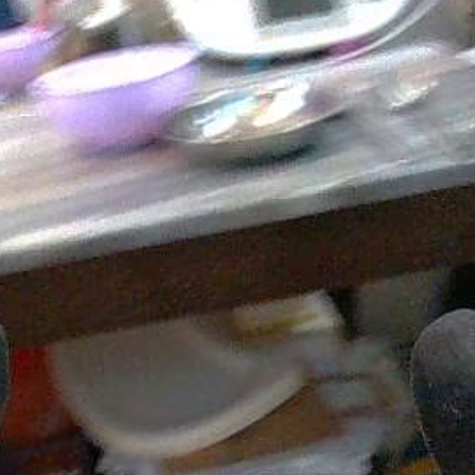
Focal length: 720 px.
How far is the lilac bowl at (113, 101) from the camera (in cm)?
60.9
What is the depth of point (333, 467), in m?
0.90
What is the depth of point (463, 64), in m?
0.66
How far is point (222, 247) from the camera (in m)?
0.47
